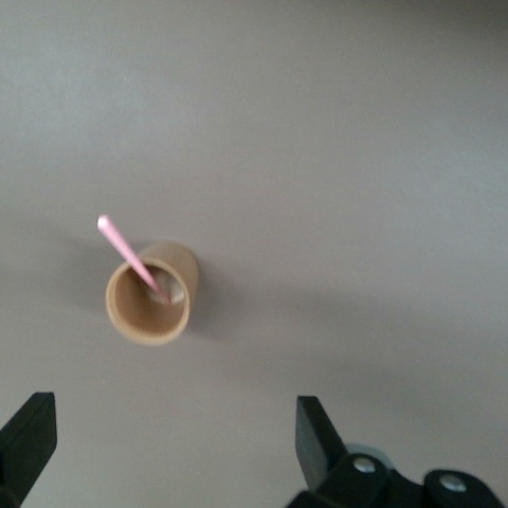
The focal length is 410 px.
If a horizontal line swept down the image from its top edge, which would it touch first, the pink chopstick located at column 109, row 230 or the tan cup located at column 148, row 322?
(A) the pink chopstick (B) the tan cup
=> A
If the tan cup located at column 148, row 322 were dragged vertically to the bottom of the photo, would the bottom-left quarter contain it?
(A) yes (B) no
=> A
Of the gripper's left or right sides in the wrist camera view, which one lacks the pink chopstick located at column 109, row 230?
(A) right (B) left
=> A
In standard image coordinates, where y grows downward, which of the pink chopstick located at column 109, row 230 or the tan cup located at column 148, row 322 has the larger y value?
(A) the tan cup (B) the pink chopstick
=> A
